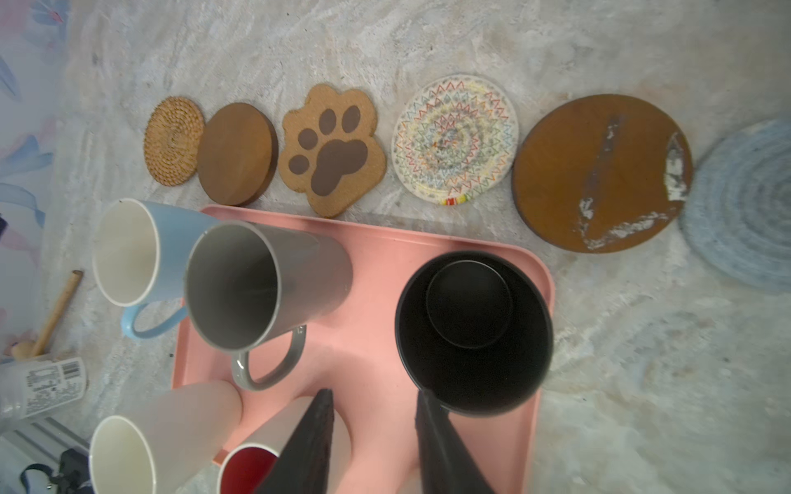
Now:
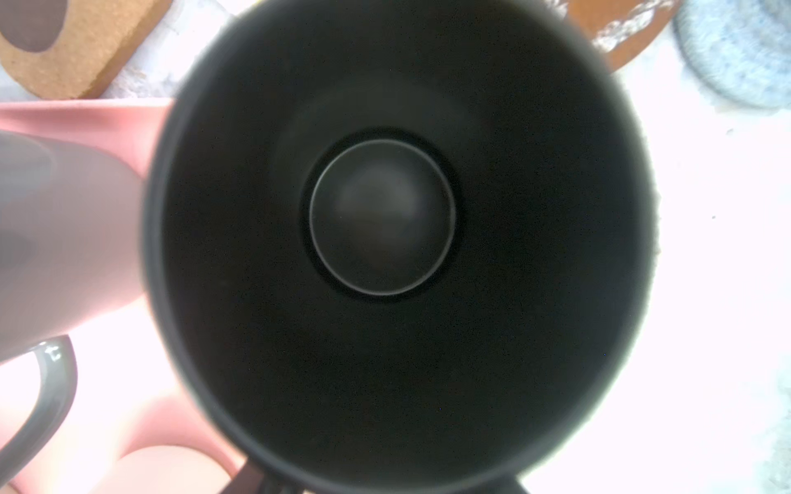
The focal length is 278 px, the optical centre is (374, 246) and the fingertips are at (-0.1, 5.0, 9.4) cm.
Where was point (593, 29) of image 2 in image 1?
[610, 224]
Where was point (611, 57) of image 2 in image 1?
[623, 241]
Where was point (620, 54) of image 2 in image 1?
[630, 240]
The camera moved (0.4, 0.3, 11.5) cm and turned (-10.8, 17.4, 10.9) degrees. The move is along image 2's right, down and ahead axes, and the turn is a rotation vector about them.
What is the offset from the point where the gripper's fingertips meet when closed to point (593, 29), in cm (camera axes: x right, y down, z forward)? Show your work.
In image 1: (610, 224)
Lens distortion: small, but non-square pixels can throw off triangulation
Estimated depth ≈ 11.4 cm
Right of the camera ≈ 9.0 cm
Down from the camera ≈ -8.4 cm
Offset = (right, down, depth) - fingertips = (9.0, -8.4, 11.4) - (-0.1, 5.0, 9.4) = (9.1, -13.4, 2.0) cm
Between the fingers? no
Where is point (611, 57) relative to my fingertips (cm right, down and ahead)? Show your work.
In image 1: (623, 241)
Lens distortion: small
With the camera's turn undone = (623, 241) rotated by (10.8, -17.4, -10.9) degrees = (497, 161)
Parallax in x = 497 - 611 = -114 px
Pixels from centre = 497 - 374 = 123 px
Depth = (focal length × move right - pixels from centre × move ahead) / parallax = (278 × 0.4 - 123 × 11.5) / (-114) = (111.2 - 1414.5) / (-114) = -1303.3 / (-114) = 11.4 cm
Right of the camera ≈ 9.8 cm
Down from the camera ≈ -7.3 cm
Offset = (right, down, depth) - fingertips = (9.8, -7.3, 11.4) - (-0.1, 5.0, 9.4) = (9.9, -12.3, 2.0) cm
Between the fingers? no
